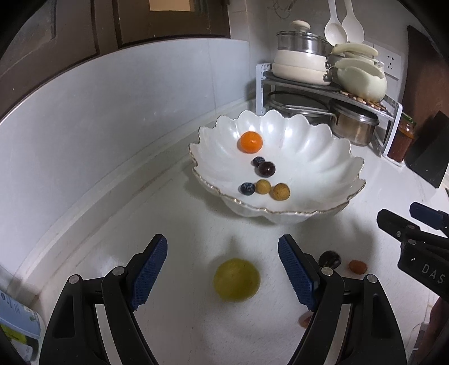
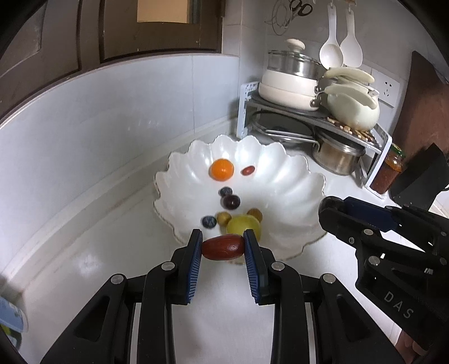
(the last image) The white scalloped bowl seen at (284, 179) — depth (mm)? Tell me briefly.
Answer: That's 333 mm.
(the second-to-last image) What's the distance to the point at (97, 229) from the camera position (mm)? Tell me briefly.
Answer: Depth: 234 mm.
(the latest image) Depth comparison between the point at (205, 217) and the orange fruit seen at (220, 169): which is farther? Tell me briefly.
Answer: The orange fruit seen at (220, 169) is deeper.
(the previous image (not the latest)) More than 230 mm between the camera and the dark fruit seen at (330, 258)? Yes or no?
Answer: no
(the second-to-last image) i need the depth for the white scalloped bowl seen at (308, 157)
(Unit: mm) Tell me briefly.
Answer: It's 310 mm away.
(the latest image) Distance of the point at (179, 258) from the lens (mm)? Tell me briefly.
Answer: About 86 mm from the camera.
